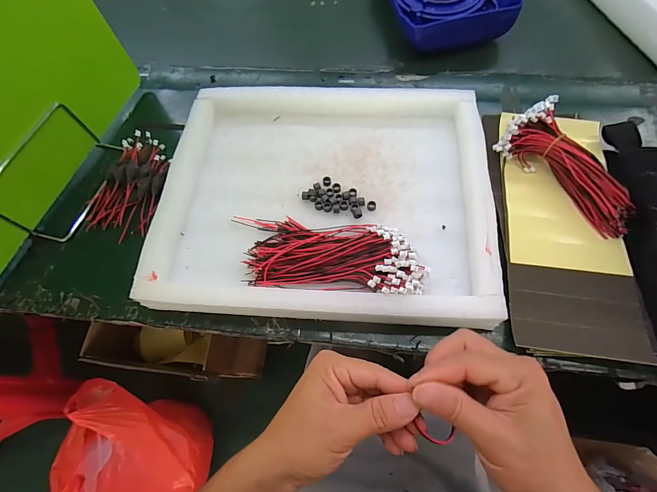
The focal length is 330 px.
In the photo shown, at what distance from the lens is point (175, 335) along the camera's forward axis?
799 millimetres

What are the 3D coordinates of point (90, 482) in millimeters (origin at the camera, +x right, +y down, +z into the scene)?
(-489, 486, 692)

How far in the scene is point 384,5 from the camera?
53.4cm

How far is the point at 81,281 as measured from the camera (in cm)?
37.9

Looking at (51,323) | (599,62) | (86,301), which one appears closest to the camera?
(86,301)

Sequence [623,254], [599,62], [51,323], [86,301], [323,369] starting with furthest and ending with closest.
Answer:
1. [51,323]
2. [599,62]
3. [86,301]
4. [623,254]
5. [323,369]

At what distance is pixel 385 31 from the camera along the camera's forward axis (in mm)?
557

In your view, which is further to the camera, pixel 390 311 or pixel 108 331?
pixel 108 331

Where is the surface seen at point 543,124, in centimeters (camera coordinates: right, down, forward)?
(24.5, -13.9, 36.7)

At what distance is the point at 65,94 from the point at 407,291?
0.46 m

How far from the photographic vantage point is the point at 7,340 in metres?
1.13

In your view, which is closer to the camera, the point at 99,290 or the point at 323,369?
the point at 323,369

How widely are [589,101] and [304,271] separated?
1.484 feet

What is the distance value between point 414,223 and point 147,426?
80.7cm

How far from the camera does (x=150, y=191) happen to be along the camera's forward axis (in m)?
0.42

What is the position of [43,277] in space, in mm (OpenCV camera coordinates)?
(-326, 37, 388)

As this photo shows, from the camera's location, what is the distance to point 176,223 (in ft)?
1.21

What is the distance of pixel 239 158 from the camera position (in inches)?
16.34

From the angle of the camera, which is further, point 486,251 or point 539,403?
point 486,251

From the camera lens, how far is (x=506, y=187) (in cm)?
38.3

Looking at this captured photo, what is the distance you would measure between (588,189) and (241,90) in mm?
428

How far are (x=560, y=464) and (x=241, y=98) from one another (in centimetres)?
47.2

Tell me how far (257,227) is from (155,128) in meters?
0.31
